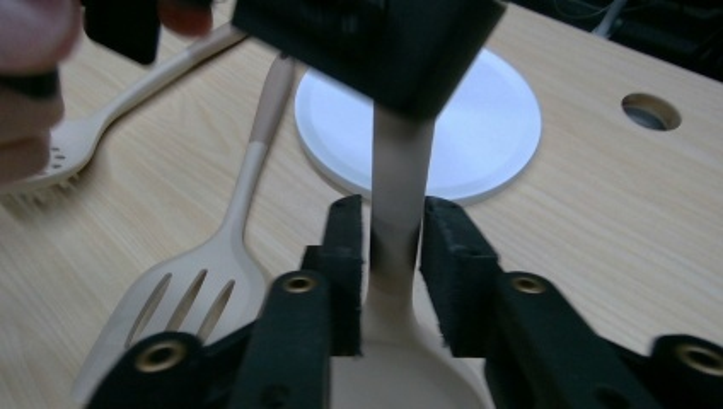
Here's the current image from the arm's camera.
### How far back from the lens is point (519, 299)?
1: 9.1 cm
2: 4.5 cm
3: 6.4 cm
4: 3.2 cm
3

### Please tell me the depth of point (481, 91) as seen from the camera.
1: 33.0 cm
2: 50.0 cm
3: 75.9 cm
1

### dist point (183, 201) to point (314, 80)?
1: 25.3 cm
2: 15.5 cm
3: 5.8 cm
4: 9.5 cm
2

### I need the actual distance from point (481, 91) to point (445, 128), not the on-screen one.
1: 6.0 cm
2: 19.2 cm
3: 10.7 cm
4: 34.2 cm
1

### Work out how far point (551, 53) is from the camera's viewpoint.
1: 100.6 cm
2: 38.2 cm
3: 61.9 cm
2

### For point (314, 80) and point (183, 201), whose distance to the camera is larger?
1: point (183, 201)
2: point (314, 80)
2

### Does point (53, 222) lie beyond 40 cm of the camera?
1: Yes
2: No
2

